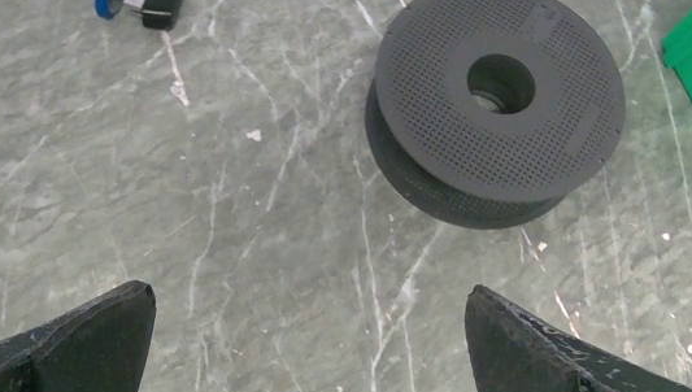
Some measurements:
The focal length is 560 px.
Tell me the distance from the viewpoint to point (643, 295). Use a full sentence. By my estimate, point (643, 295) is 46.5 centimeters from the camera.
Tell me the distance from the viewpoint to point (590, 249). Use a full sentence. By my estimate, point (590, 249) is 47.5 centimeters from the camera.
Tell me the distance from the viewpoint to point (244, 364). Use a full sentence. By my estimate, point (244, 364) is 41.3 centimeters from the camera.
